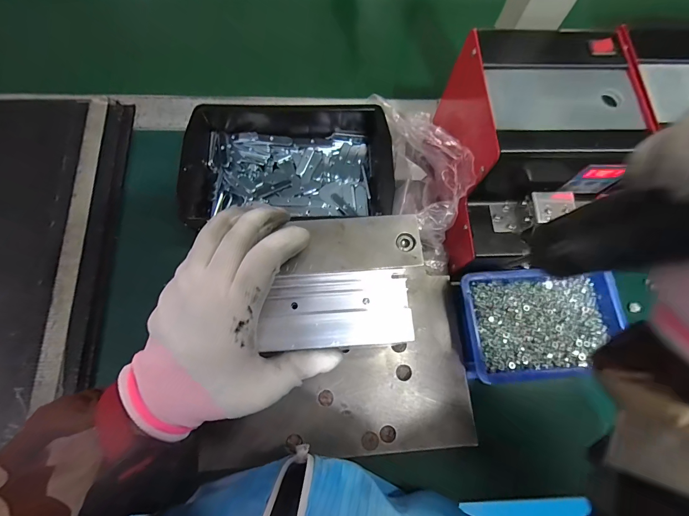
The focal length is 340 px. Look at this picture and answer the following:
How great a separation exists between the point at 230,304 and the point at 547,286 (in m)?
0.300

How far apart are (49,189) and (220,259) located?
29.1 cm

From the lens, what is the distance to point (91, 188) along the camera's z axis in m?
0.375

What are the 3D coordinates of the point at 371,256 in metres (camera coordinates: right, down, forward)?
(0.019, -0.001, 0.242)

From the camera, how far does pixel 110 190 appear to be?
0.379 meters

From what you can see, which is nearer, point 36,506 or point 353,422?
point 36,506

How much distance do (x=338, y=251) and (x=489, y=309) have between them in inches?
6.72

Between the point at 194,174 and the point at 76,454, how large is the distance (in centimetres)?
24.6

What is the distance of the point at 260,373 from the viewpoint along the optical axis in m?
0.207

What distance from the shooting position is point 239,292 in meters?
0.198

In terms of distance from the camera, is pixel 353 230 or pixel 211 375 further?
pixel 353 230

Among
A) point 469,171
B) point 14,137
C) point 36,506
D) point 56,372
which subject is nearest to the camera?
point 36,506

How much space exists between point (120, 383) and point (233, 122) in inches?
11.28

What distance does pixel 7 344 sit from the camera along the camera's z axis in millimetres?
322

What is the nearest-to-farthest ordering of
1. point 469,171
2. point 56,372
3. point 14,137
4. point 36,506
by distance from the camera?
point 36,506, point 469,171, point 56,372, point 14,137

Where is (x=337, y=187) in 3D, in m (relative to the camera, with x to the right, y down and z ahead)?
(-0.007, -0.079, 0.378)

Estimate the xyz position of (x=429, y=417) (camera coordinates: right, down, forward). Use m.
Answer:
(0.077, 0.143, 0.303)

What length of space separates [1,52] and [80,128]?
35.20 inches

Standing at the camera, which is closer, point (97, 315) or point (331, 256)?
point (331, 256)

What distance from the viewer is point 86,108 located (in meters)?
0.400

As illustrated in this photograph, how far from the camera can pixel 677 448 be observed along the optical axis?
0.139 metres

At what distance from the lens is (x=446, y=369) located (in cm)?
31.5

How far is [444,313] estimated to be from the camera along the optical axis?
0.330m
